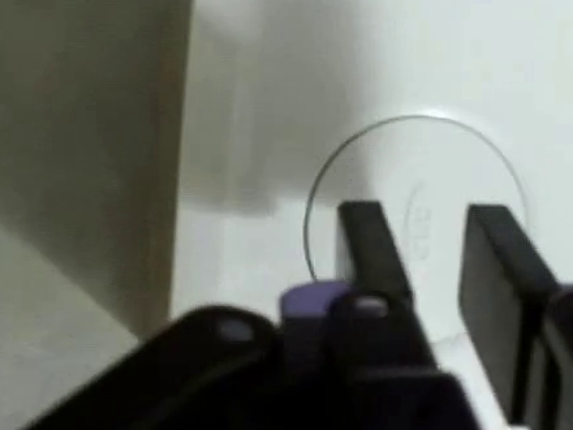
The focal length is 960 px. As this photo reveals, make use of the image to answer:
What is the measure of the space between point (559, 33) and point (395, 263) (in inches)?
3.69

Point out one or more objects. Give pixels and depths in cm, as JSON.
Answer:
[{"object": "white lid", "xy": [431, 4], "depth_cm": 20.3}]

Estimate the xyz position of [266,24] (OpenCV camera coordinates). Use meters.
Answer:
(-0.004, -0.040, 0.196)

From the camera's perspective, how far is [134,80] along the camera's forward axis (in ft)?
1.153

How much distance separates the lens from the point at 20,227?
0.349 m

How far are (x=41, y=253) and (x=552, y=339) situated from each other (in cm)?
25.6

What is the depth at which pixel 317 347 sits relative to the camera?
0.127 metres

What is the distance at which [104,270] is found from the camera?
1.171 ft

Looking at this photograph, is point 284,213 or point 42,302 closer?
point 284,213

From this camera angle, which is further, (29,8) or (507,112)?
(29,8)

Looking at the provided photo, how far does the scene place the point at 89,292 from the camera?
0.357 m

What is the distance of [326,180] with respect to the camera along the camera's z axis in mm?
202

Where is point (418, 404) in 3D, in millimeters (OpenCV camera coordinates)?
(13, 19, 99)

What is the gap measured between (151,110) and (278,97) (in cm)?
16.4

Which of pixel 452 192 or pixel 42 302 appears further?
pixel 42 302

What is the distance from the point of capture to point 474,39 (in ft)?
0.676

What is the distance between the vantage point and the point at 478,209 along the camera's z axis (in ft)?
0.545
